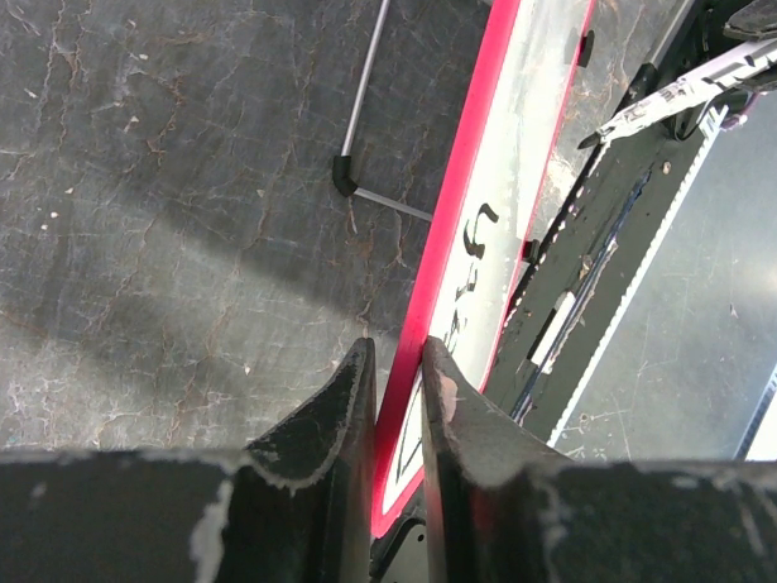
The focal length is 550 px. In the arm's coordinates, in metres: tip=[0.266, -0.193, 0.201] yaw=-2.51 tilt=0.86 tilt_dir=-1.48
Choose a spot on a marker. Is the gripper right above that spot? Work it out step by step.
Marker: at (752, 57)
Going straight down, the gripper lands at: (228, 265)
Offset right in the image ≈ 0.103 m
Offset up in the image ≈ 0.080 m
Image right, in the arm's axes = (cos(yaw), sin(yaw)) = (cos(-2.51), sin(-2.51)) = (-0.807, -0.590)
Image up, in the arm's axes = (-sin(yaw), cos(yaw)) = (0.590, -0.807)
Move = offset right * image right + offset up * image up = 0.103 * (-0.807, -0.590) + 0.080 * (0.590, -0.807) = (-0.036, -0.125) m
Target = tip + move = (0.266, -0.193) + (-0.036, -0.125) = (0.230, -0.318) m
Distance to move = sqrt((-0.036)^2 + (-0.125)^2) = 0.130 m
Lined up (within 0.02 m)? 0.130 >= 0.02, so no
